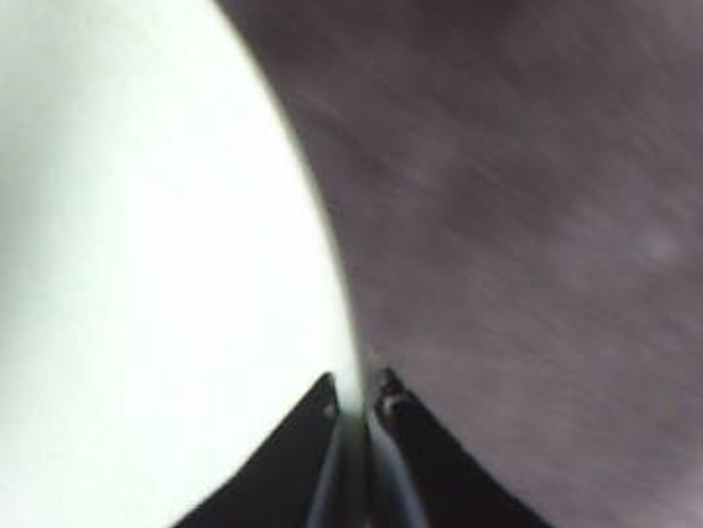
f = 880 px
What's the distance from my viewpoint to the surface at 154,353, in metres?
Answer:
0.160 metres.
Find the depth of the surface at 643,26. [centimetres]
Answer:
Somewhere near 20.1 centimetres.
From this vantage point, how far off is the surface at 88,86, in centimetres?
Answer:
About 15.3 centimetres from the camera.
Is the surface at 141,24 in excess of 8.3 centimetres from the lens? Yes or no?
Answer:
yes
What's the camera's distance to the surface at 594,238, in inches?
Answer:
8.0 inches, roughly.
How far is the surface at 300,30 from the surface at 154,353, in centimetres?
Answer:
Straight line: 12.2 centimetres.
